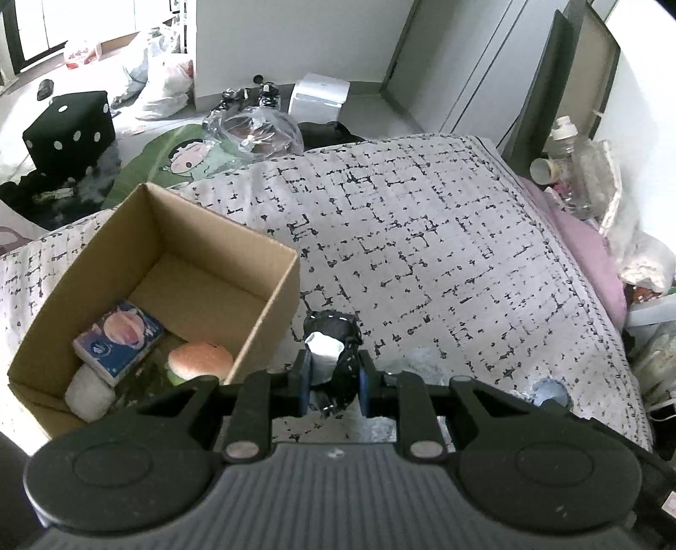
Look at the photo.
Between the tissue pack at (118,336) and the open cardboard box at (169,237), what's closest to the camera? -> The tissue pack.
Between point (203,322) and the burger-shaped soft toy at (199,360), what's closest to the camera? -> The burger-shaped soft toy at (199,360).
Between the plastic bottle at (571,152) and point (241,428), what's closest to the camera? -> Point (241,428).
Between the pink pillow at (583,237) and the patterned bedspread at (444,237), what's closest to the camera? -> The patterned bedspread.
